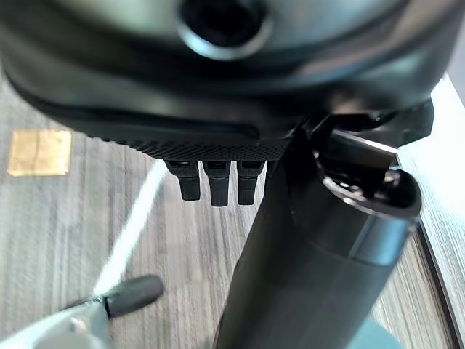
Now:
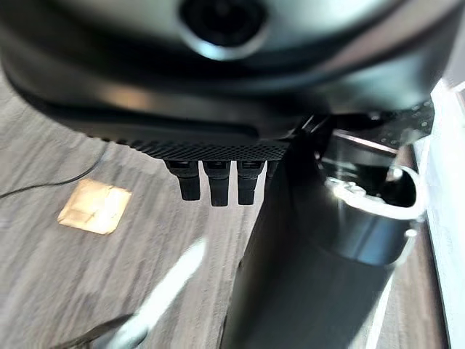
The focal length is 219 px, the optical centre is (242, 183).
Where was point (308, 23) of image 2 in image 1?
moved
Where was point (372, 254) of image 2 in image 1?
moved
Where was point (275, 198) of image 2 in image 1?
on the gripper
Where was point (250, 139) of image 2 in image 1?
on the gripper
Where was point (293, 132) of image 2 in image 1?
on the gripper
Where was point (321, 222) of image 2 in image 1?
on the gripper
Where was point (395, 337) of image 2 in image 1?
hidden
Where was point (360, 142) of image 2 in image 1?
moved
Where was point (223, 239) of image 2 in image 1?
hidden
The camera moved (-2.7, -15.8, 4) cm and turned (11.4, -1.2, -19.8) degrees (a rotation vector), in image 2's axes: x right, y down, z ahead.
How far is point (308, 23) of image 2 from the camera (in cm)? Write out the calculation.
Match in image 1: it moved, so can't triangulate
Estimated depth ≈ 4.2 cm
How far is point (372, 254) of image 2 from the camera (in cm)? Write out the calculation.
Match in image 1: it moved, so can't triangulate
Estimated depth ≈ 6.0 cm
